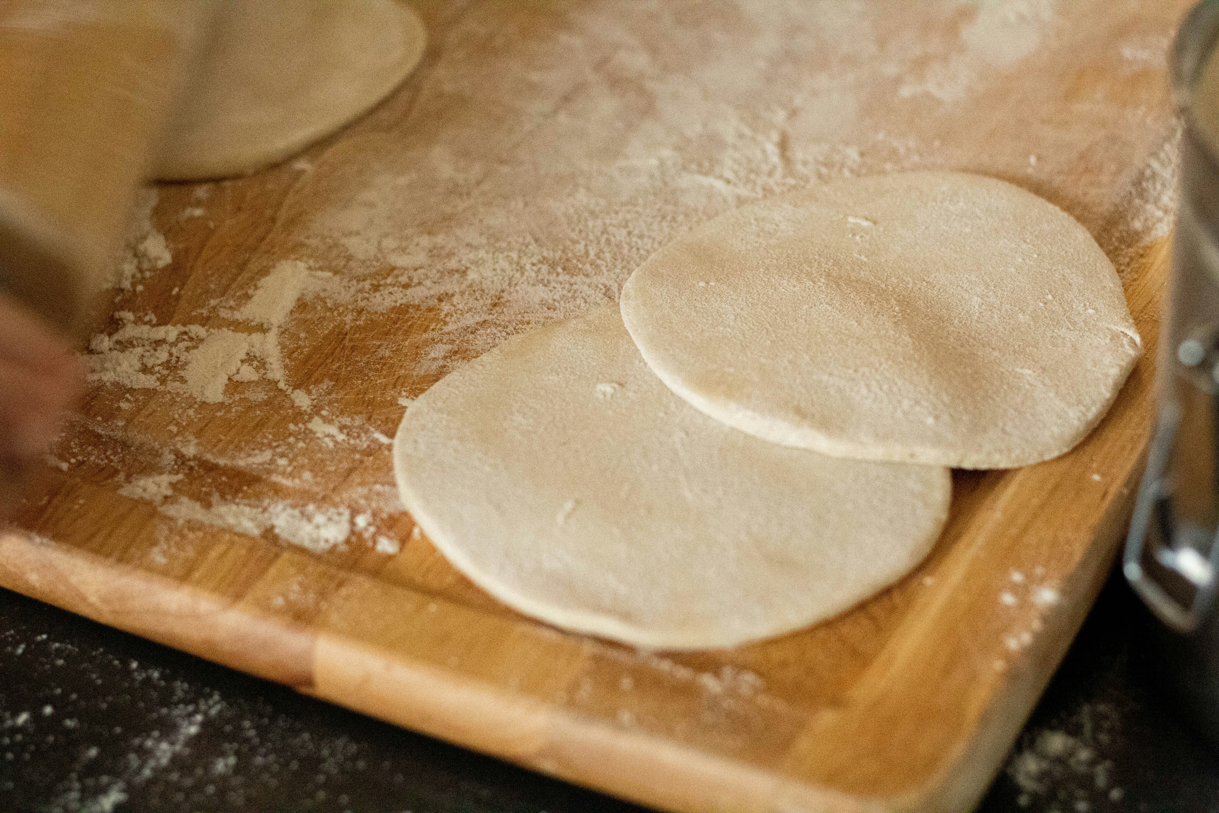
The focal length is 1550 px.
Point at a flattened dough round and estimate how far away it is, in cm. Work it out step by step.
Location: (647, 501)
Edges: (399, 438), (911, 564)
Size in the image = sqrt((911 - 399)^2 + (564 - 438)^2) = 527 px
Physical size ≈ 13.5 cm
Distance from the camera = focal length * physical size / size in the image = 1550 * 13.5 / 527 = 39.7 cm
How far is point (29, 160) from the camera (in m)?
0.416
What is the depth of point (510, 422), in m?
0.422
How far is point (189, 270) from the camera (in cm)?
50.6
